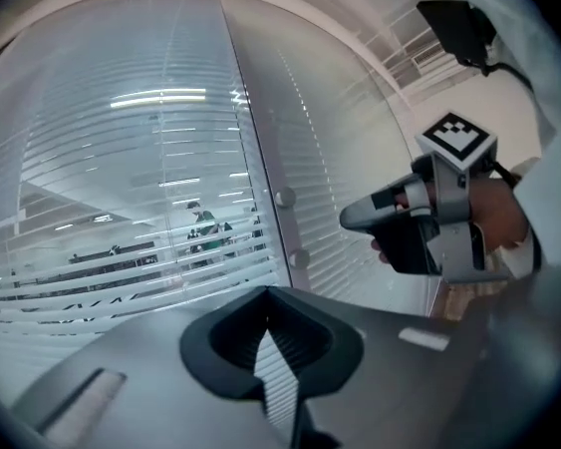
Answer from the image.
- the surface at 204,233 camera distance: 17.4 centimetres
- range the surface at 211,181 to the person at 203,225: 6.1 centimetres
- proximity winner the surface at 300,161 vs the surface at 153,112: The surface at 153,112
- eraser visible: No
